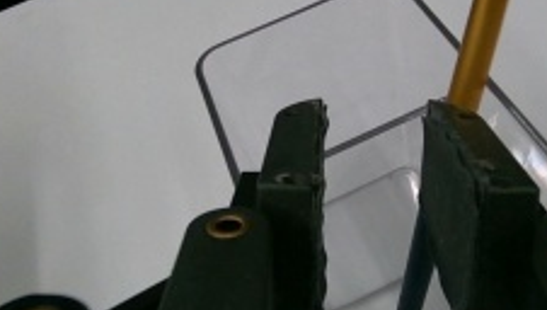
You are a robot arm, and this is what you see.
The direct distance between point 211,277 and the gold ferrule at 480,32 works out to 0.076m.
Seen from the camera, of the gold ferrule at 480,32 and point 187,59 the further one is point 187,59.
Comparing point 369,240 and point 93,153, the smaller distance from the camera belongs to point 369,240.
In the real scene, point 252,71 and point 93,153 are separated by 0.156m, point to point.
